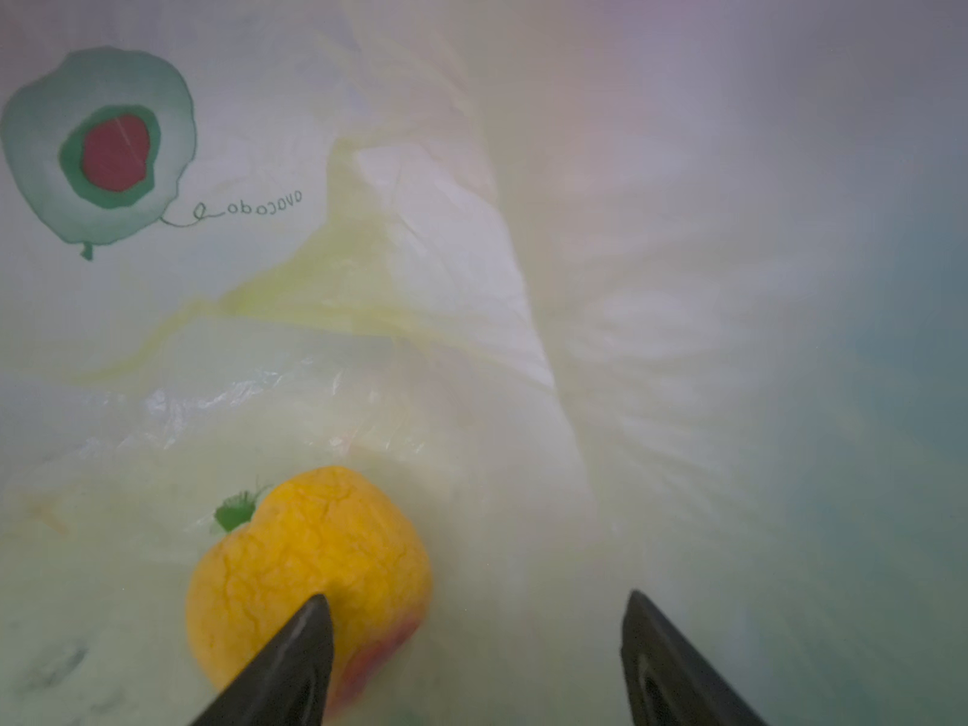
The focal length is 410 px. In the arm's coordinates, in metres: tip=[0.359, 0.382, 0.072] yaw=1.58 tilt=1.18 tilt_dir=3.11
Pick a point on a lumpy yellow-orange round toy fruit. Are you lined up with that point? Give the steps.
Lumpy yellow-orange round toy fruit: pixel (310, 552)
Spot straight below the gripper: (455, 666)
Offset right in the image ≈ -0.042 m
Offset up in the image ≈ 0.016 m
Image right, in the arm's axes = (cos(yaw), sin(yaw)) = (cos(1.58), sin(1.58)) = (-0.009, 1.000)
Image up, in the arm's axes = (-sin(yaw), cos(yaw)) = (-1.000, -0.009)
Move = offset right × image right + offset up × image up = -0.042 × (-0.009, 1.000) + 0.016 × (-1.000, -0.009) = (-0.016, -0.042) m
New position = tip + move = (0.359, 0.382) + (-0.016, -0.042) = (0.343, 0.340) m
Length of the move = √((-0.016)² + (-0.042)²) = 0.045 m
Lined up (within 0.02 m)? 0.045 ≥ 0.02, so no
